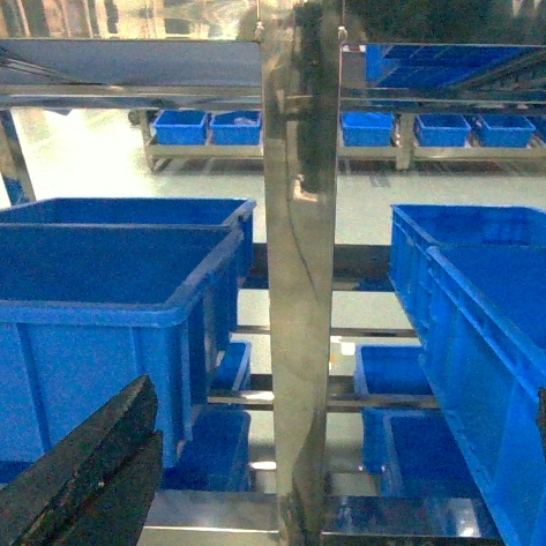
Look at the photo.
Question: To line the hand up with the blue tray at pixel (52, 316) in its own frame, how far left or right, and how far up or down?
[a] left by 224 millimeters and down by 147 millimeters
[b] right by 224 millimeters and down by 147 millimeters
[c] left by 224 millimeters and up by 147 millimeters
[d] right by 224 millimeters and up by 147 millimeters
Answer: a

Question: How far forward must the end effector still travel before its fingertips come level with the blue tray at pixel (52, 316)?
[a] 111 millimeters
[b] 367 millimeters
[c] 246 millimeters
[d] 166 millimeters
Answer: c

